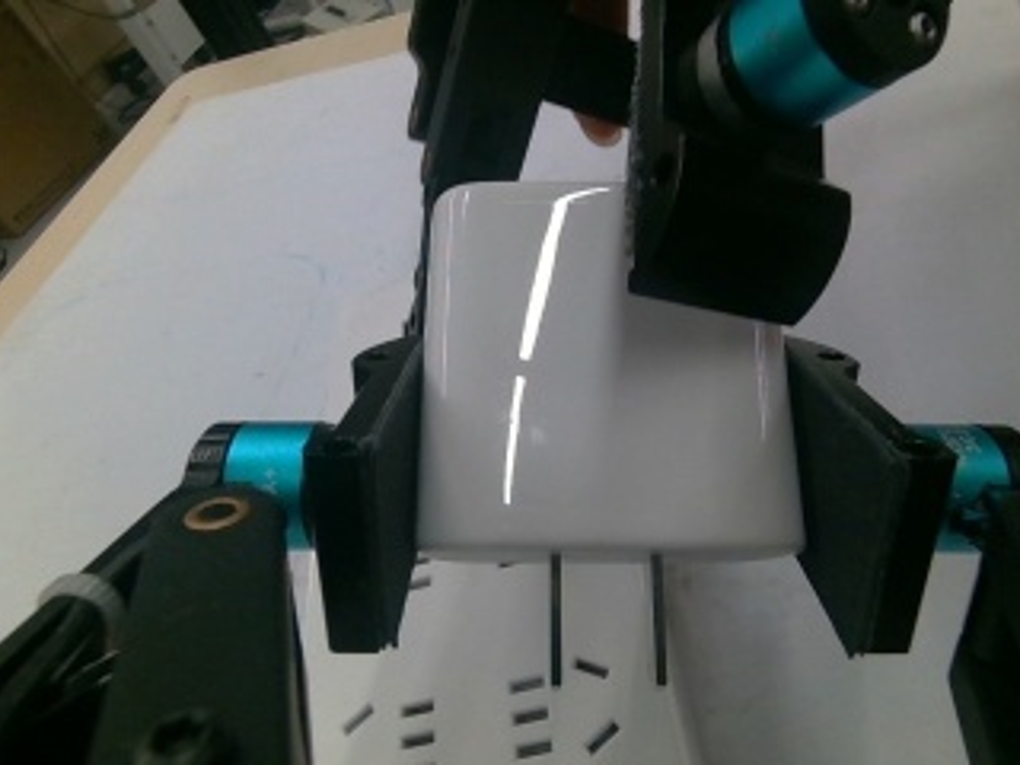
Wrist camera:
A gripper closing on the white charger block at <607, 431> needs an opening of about 5cm.
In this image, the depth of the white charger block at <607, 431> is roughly 9cm.
